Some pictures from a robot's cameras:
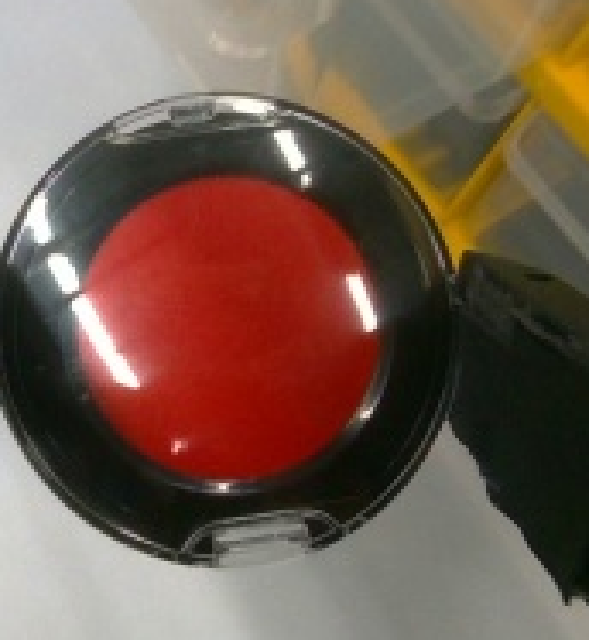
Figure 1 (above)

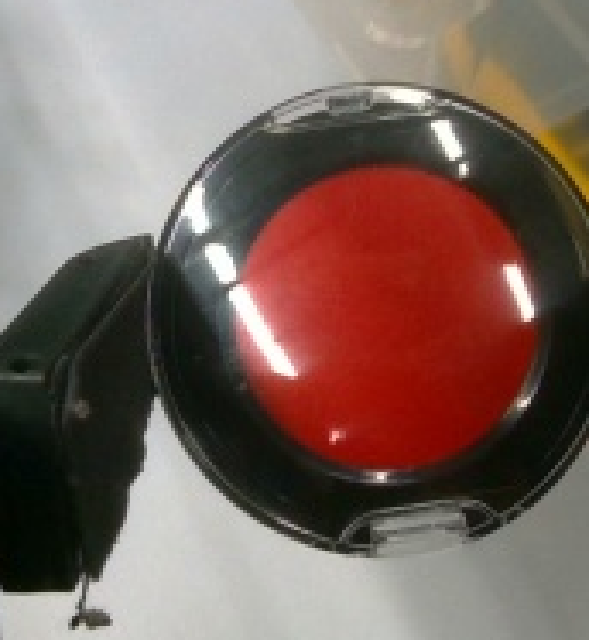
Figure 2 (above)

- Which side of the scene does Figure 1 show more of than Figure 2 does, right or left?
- Right
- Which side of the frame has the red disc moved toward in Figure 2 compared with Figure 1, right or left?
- Right
